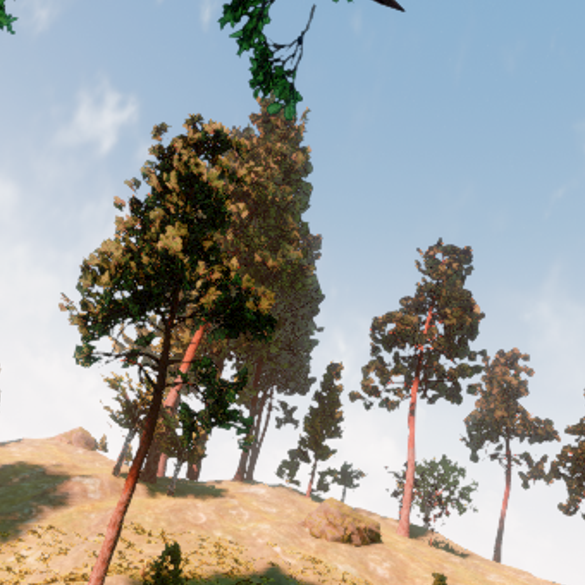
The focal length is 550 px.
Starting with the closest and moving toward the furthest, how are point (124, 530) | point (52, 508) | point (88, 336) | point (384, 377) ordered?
1. point (88, 336)
2. point (124, 530)
3. point (52, 508)
4. point (384, 377)

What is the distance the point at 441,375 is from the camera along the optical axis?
210ft

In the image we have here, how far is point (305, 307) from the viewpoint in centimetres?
7425

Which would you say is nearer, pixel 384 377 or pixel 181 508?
pixel 181 508

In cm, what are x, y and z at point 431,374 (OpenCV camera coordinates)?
(1617, 1029, 6879)

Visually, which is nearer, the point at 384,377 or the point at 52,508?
the point at 52,508

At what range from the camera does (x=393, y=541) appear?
151 feet

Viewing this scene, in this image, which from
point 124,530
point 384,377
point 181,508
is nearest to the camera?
point 124,530

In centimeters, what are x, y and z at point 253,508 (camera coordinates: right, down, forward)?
(-330, 1806, 4394)

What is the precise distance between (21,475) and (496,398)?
205ft

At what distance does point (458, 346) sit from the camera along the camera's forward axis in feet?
222

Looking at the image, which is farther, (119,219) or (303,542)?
(303,542)

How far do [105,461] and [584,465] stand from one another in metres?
53.9

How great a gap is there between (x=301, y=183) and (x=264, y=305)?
1792 inches

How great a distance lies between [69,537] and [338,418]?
36.2 meters

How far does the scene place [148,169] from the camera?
2525 centimetres

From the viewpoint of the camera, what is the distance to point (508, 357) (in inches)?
3249

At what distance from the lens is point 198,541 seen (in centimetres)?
3478

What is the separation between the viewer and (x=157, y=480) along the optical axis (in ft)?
169

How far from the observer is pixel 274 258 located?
59966 mm

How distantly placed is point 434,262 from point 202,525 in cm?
4546

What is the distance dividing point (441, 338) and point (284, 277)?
64.3ft

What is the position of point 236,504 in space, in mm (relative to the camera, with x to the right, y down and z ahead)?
(-4664, 17552, 43257)
